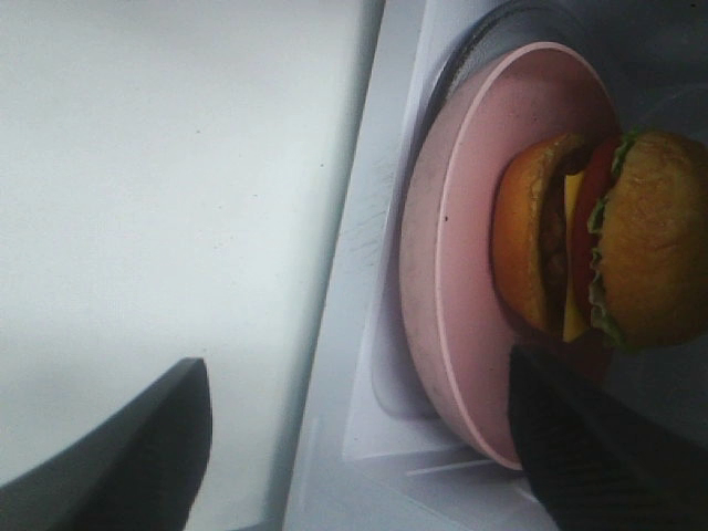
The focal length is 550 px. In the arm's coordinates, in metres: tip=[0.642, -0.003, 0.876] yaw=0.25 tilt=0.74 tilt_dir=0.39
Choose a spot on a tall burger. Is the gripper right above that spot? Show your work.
Tall burger: at (620, 239)
Going straight down, the gripper lands at: (125, 261)
Gap right in the picture ≈ 0.154 m
Gap up in the picture ≈ 0.005 m
Picture right, in the arm's axes = (cos(yaw), sin(yaw)) = (cos(0.25), sin(0.25)) = (0.969, 0.247)
Picture up, in the arm's axes = (-sin(yaw), cos(yaw)) = (-0.247, 0.969)
Move = gap right × picture right + gap up × picture up = 0.154 × (0.969, 0.247) + 0.005 × (-0.247, 0.969) = (0.148, 0.043) m
New position = tip + move = (0.642, -0.003) + (0.148, 0.043) = (0.790, 0.040) m
Length of the move = √(0.148² + 0.043²) = 0.154 m
Lined up (within 0.02 m)? 0.154 ≥ 0.02, so no
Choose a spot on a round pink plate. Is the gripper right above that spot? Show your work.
Round pink plate: at (459, 220)
Going straight down, the gripper lands at: (125, 261)
Gap right in the picture ≈ 0.141 m
Gap up in the picture ≈ 0.003 m
Picture right, in the arm's axes = (cos(yaw), sin(yaw)) = (cos(0.25), sin(0.25)) = (0.969, 0.247)
Picture up, in the arm's axes = (-sin(yaw), cos(yaw)) = (-0.247, 0.969)
Move = gap right × picture right + gap up × picture up = 0.141 × (0.969, 0.247) + 0.003 × (-0.247, 0.969) = (0.136, 0.038) m
New position = tip + move = (0.642, -0.003) + (0.136, 0.038) = (0.778, 0.035) m
Length of the move = √(0.136² + 0.038²) = 0.141 m
Lined up (within 0.02 m)? 0.141 ≥ 0.02, so no
